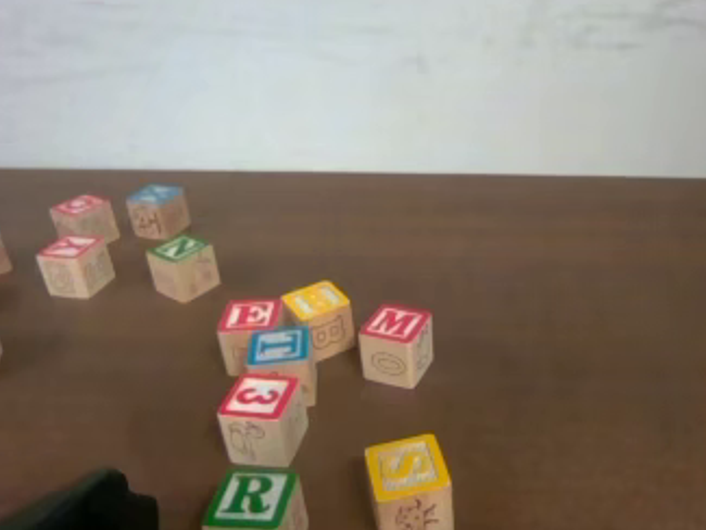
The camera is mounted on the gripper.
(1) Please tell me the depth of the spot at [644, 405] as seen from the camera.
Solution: Its depth is about 344 millimetres.
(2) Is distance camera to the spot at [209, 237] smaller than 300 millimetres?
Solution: Nope.
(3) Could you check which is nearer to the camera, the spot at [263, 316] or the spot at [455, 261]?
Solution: The closer one is the spot at [263, 316].
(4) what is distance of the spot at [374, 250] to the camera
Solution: 516 millimetres.
